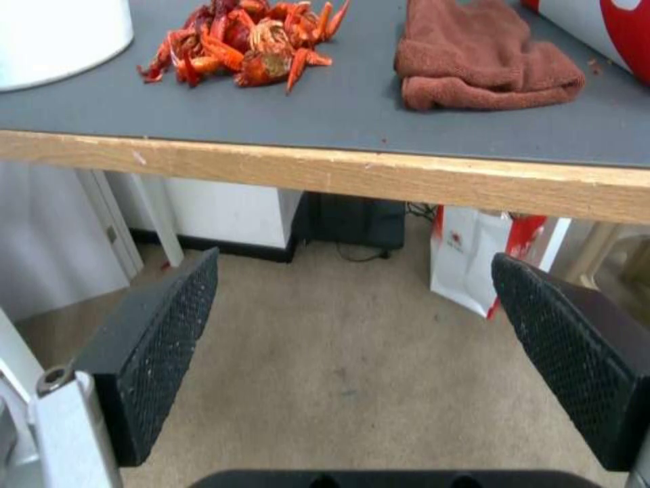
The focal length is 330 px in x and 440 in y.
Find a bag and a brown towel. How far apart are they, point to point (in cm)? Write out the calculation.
Bag: pixel (468, 236), depth ≈ 89.8 cm
Brown towel: pixel (466, 56), depth ≈ 25.7 cm
Offset across the image ≈ 29.6 cm
Depth offset = 89.8 - 25.7 = 64.1 cm
Distance = √(offset across the image² + depth offset²) = √(29.6² + 64.1²) = 70.6 cm
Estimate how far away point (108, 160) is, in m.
0.253
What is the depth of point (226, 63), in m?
0.307
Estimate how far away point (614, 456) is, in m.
0.074
